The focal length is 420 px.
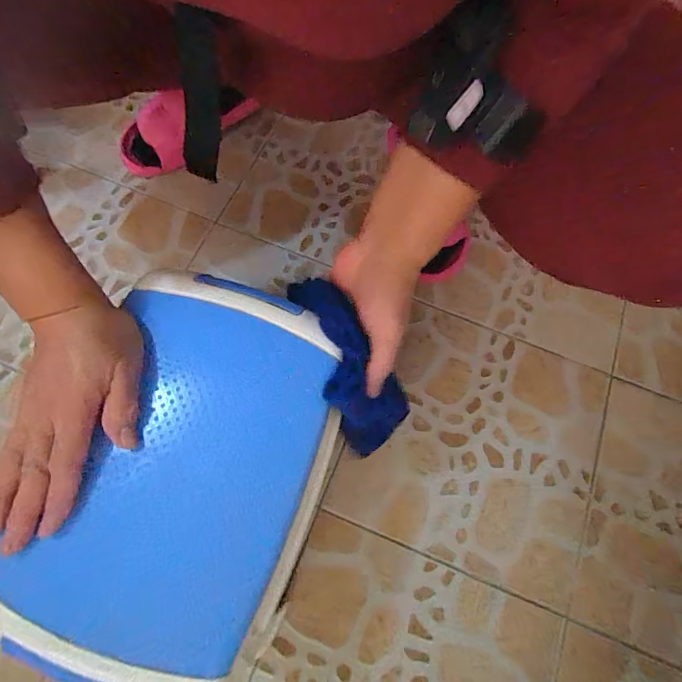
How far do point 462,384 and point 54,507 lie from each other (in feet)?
1.459

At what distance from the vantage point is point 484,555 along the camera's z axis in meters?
0.488

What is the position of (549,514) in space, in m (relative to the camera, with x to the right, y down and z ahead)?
(0.248, 0.205, 0.503)

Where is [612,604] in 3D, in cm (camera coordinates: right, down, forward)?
(30.6, 29.5, 47.8)

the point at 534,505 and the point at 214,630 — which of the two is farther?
the point at 534,505

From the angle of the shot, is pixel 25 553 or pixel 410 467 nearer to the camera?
pixel 25 553

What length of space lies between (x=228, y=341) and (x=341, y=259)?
0.397 ft

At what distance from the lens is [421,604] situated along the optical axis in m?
0.471

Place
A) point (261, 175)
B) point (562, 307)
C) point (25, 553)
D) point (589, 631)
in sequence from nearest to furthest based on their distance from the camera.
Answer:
point (25, 553)
point (589, 631)
point (562, 307)
point (261, 175)

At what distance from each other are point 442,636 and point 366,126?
713 millimetres

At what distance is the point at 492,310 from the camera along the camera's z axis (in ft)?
1.920

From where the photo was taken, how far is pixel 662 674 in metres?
0.456

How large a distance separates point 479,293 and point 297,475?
1.295 ft

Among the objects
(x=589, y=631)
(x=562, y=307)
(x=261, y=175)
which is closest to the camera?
(x=589, y=631)

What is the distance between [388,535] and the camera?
48.8cm

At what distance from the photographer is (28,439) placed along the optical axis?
0.988ft

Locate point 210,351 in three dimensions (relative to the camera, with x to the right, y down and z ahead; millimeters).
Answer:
(-109, 8, 353)

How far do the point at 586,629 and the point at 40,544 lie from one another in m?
0.535

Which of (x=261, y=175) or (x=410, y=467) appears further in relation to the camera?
(x=261, y=175)

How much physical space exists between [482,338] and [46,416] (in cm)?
49.0

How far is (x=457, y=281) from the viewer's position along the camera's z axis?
59.9cm

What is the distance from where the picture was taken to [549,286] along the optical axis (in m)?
0.593

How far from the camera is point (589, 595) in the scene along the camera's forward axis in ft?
1.568
